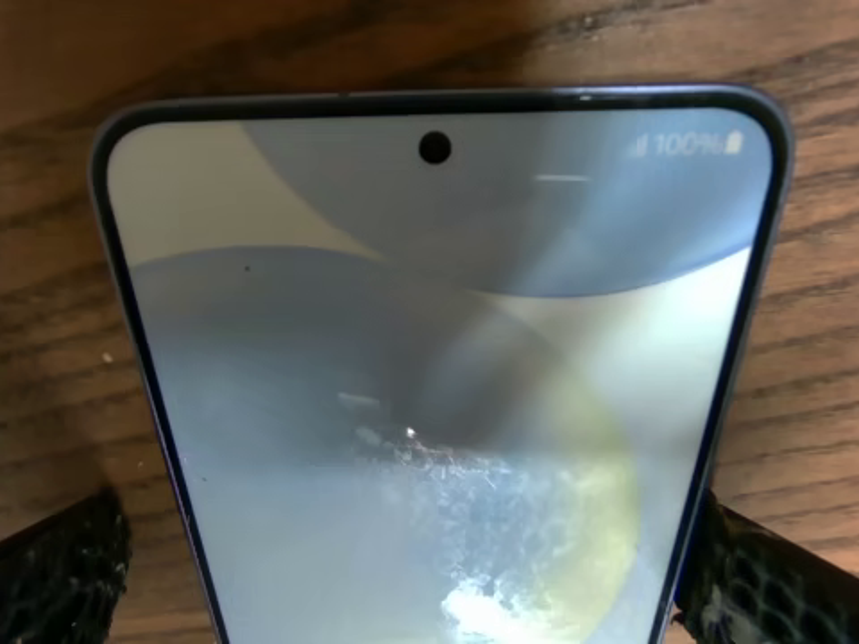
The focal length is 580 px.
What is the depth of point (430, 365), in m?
0.073
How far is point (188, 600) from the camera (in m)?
0.106
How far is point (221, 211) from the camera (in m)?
0.065
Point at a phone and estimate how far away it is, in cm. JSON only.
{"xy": [437, 274], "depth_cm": 6.7}
